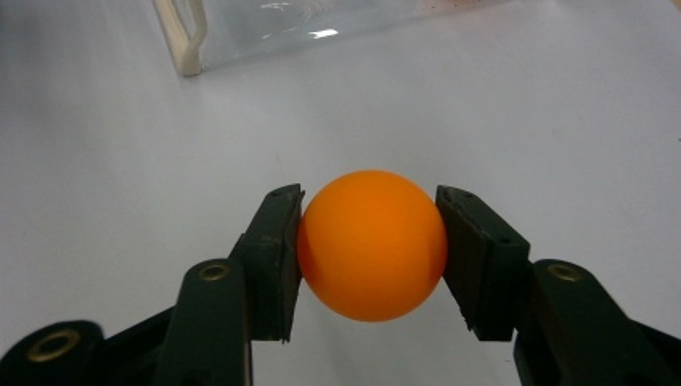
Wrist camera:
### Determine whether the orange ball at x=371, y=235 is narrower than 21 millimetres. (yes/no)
No

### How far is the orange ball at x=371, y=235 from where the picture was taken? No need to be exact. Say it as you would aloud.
Sixty-nine millimetres

